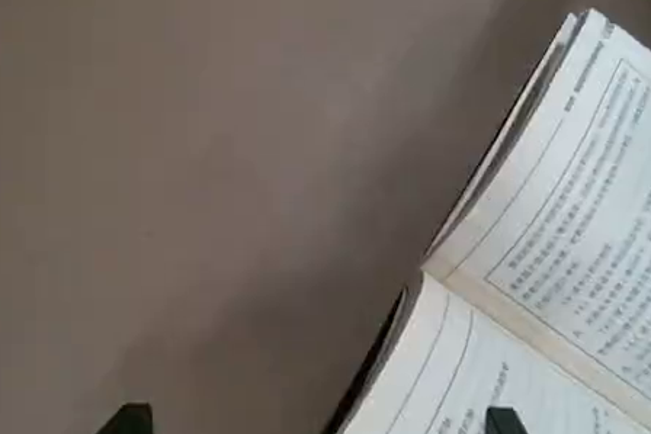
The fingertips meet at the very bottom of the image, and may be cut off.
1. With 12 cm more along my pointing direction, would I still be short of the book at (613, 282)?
no
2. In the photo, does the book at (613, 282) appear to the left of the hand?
no
